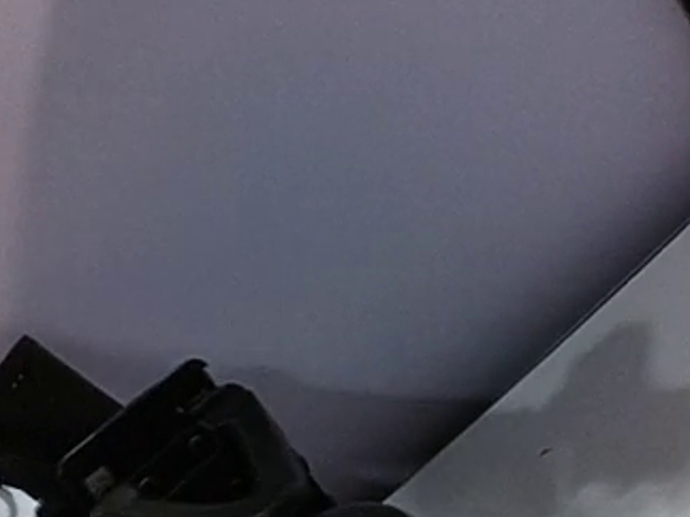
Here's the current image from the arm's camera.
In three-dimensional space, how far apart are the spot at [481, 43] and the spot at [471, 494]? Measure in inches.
Measured point to point, the spot at [481, 43] and the spot at [471, 494] are 16.4 inches apart.
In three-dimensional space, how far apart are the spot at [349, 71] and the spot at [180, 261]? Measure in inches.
Measured point to point, the spot at [349, 71] and the spot at [180, 261] are 9.0 inches apart.
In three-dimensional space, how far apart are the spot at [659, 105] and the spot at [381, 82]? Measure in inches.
Measured point to point, the spot at [659, 105] and the spot at [381, 82] are 12.0 inches apart.
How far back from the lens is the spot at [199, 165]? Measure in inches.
The spot at [199, 165] sits 25.2 inches from the camera.
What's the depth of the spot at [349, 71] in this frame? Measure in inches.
The spot at [349, 71] lies at roughly 25.5 inches from the camera.
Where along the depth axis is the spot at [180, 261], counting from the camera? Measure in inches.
The scene depth at the spot at [180, 261] is 25.8 inches.
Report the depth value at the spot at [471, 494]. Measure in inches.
Along the camera's viewing axis, the spot at [471, 494] is 24.5 inches out.
